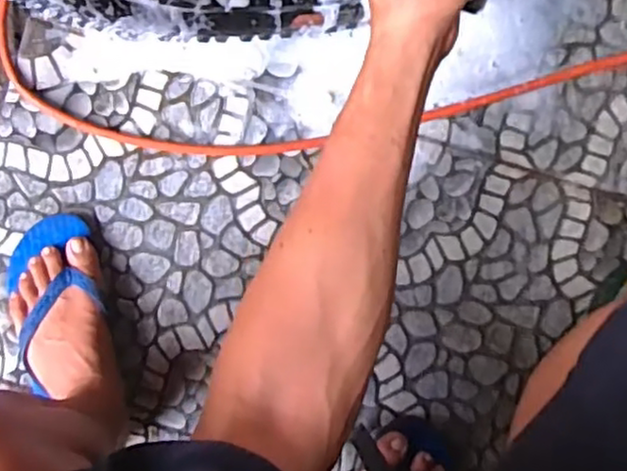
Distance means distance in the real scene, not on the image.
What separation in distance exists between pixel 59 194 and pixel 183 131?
15.3cm

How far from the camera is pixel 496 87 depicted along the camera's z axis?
804mm

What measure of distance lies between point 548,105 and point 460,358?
0.976ft

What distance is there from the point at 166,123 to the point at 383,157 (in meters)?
0.38

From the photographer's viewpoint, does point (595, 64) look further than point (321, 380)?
Yes

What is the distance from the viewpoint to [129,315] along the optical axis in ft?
2.41

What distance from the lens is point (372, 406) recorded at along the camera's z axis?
80.9 centimetres

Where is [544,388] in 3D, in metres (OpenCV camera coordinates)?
(0.182, 0.125, 0.618)

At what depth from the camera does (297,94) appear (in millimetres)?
761

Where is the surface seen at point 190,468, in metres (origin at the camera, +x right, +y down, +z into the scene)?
(-0.061, 0.113, 0.328)

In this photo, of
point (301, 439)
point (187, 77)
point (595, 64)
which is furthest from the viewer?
point (595, 64)

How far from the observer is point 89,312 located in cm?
66.7

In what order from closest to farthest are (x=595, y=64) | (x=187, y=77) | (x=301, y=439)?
(x=301, y=439)
(x=187, y=77)
(x=595, y=64)

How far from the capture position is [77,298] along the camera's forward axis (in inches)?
26.34

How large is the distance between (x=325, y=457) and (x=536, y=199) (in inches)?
20.80

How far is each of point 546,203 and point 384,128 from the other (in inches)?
18.05

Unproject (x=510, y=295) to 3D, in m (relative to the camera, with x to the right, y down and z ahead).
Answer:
(0.210, 0.066, 0.827)

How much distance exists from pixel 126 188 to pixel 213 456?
447 mm

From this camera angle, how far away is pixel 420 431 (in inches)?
32.09

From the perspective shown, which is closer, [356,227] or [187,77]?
[356,227]

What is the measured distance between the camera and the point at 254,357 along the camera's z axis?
1.253 ft

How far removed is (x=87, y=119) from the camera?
70.5 centimetres
